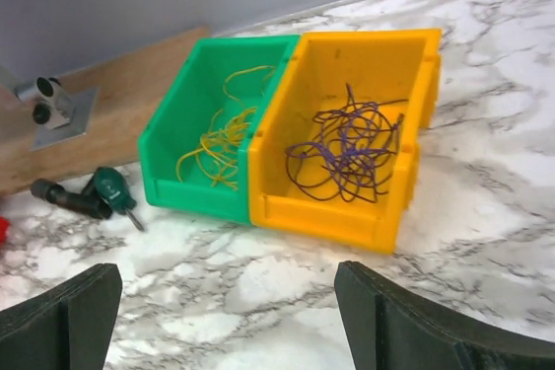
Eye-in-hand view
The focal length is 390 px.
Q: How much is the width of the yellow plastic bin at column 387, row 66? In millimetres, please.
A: 121
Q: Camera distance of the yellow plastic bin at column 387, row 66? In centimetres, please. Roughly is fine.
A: 34
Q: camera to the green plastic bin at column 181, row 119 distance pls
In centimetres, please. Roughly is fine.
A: 40
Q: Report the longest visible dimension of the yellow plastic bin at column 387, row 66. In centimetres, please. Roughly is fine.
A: 18
